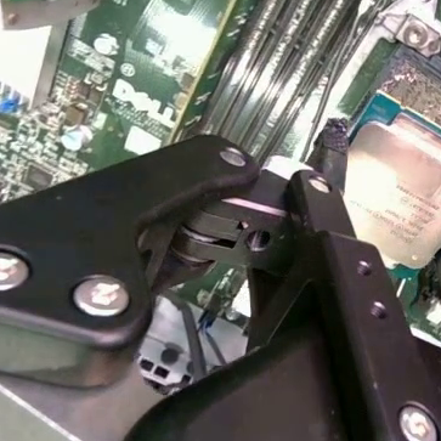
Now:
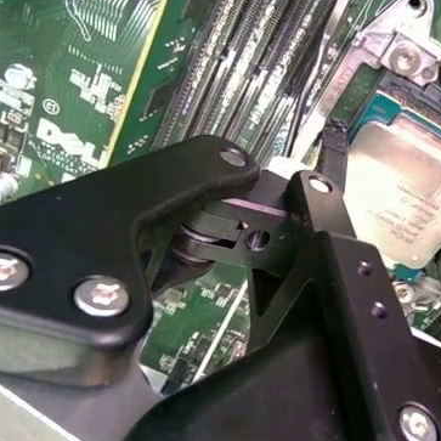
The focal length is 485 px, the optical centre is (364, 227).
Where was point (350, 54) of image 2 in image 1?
[372, 30]
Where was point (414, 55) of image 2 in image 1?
[423, 31]
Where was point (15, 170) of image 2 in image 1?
[91, 123]
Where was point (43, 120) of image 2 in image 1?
[119, 81]
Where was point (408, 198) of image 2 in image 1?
moved
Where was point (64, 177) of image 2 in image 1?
[132, 130]
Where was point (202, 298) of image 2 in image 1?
hidden
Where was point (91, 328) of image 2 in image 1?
on the gripper
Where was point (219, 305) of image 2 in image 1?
hidden
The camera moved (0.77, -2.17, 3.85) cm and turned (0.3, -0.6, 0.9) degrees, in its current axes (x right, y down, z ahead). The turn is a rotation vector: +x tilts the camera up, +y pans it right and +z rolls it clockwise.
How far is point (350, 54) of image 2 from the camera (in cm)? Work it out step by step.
Match in image 1: (372, 30)
Lens distortion: small
Without the rotation = (372, 30) rotated by (-0.3, 0.6, -0.9) degrees = (374, 33)
Parallax in x = 374 - 350 = 24 px
Pixels from centre = 374 - 364 = 10 px
Depth = (focal length * move right - pixels from centre * move ahead) / parallax = (485 * 0.77 - 10 * 3.85) / 24 = (373.45 - 38.5) / 24 = 334.95 / 24 = 14.0 cm
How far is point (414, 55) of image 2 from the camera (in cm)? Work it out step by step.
Match in image 1: (423, 31)
Lens distortion: small
Without the rotation = (423, 31) rotated by (-0.3, 0.6, -0.9) degrees = (425, 33)
Parallax in y = 33 - 55 = -22 px
Pixels from centre = 33 - 227 = -194 px
Depth = (focal length * move down - pixels from centre * move ahead) / parallax = (485 * (-2.17) - (-194) * 3.85) / (-22) = (-1052.45 - (-746.9)) / (-22) = -305.55 / (-22) = 13.9 cm
